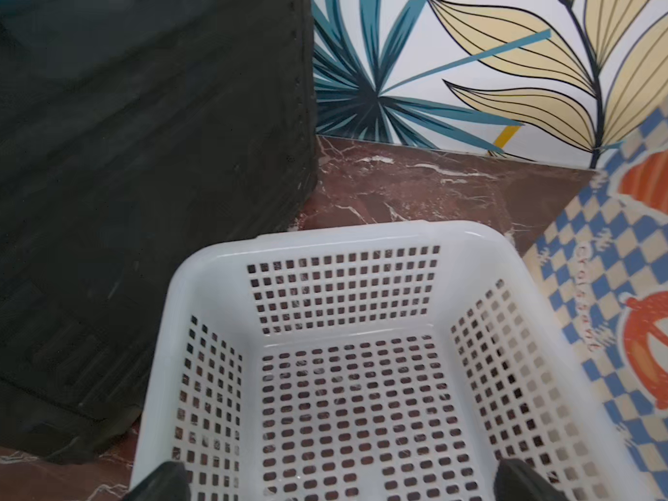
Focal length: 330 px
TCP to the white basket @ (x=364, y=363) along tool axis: 7.2 in
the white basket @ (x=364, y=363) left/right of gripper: Right
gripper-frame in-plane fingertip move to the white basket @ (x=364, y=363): 0.9 in right, 4.4 in down
